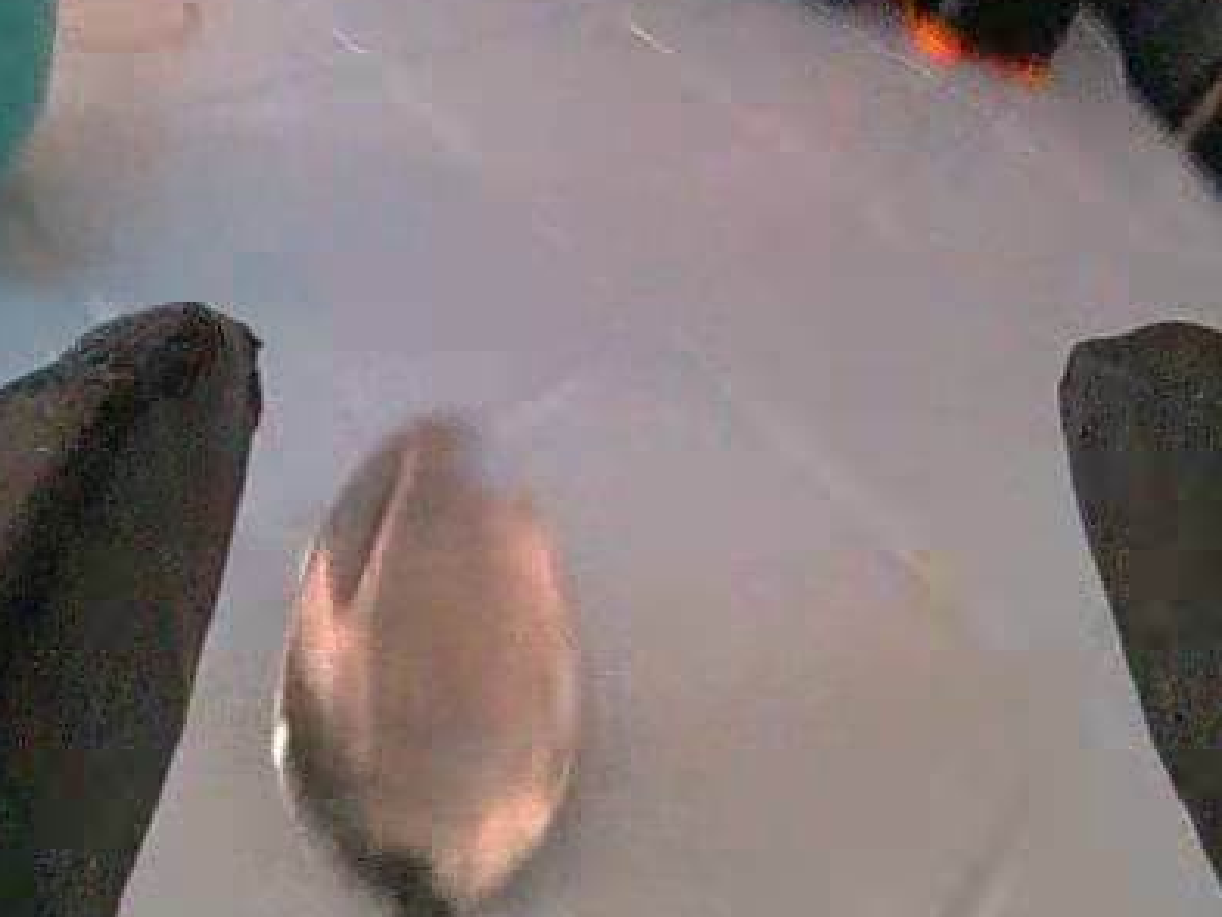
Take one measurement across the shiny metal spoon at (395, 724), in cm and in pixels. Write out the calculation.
True size ≈ 4.3 cm
Edges: (275, 707), (576, 752)
Apparent size = √((576 - 275)² + (752 - 707)²) = 304 px
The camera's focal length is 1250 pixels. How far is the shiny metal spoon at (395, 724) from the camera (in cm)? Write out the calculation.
Distance = focal length · true size / apparent size = 1250 · 4.3 / 304 = 17.7 cm
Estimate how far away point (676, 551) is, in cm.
22.1
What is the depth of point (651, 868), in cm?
17.0
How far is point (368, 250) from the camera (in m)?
0.264
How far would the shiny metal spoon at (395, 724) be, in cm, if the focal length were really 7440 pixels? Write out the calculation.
Distance = focal length · true size / apparent size = 7440 · 4.3 / 304 = 105.2 cm
